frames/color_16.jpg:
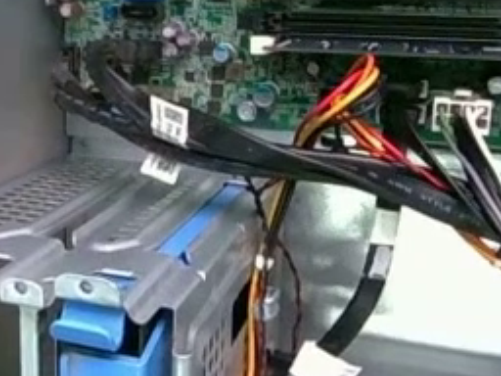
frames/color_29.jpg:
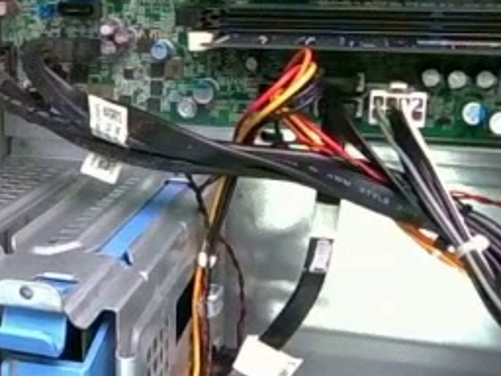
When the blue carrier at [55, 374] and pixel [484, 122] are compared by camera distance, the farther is pixel [484, 122].
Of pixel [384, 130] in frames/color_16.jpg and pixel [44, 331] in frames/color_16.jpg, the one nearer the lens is pixel [44, 331] in frames/color_16.jpg.
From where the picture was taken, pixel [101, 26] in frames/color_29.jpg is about 11.6 inches away.
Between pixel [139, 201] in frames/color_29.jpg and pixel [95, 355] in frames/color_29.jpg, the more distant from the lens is pixel [139, 201] in frames/color_29.jpg.
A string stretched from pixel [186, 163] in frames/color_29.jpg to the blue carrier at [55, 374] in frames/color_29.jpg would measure 3.2 inches.
